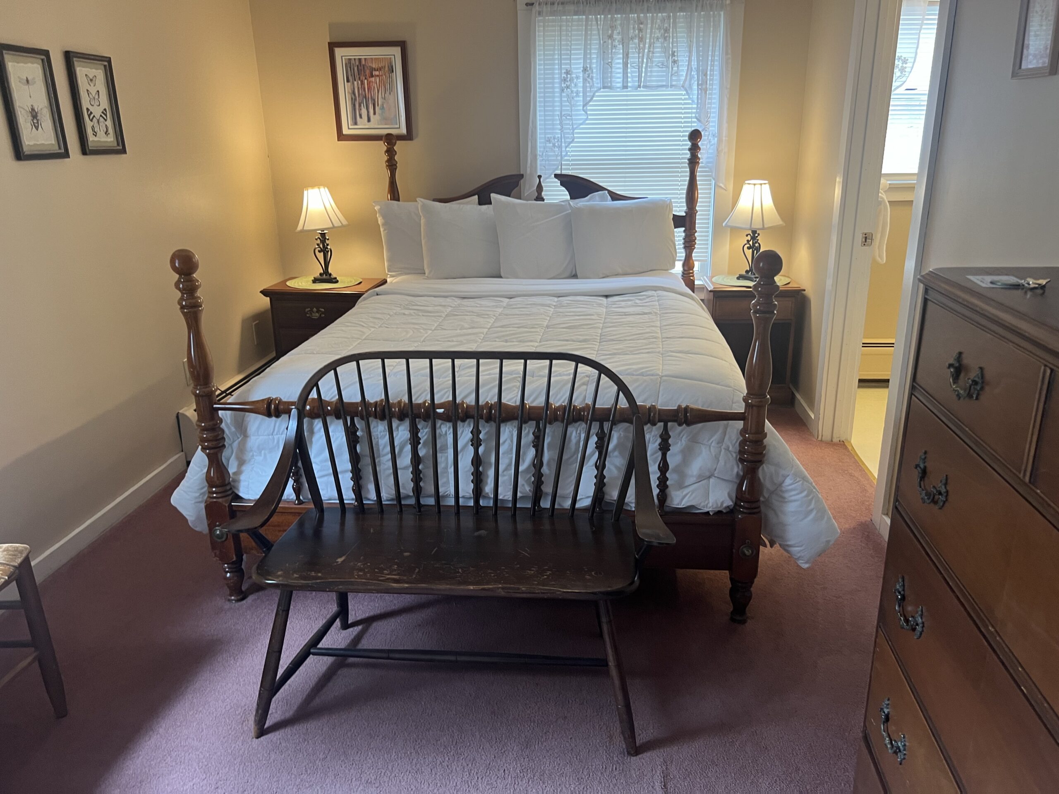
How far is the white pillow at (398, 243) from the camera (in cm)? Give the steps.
Endpoints: (395, 201), (400, 275)
True span ≈ 38.0 cm
Span in the image = √((400 − 395)² + (275 − 201)²) = 74 px
Focal length ≈ 750 px
Distance from the camera = focal length × true span / span in the image = 750 × 38.0 / 74 = 385.1 cm
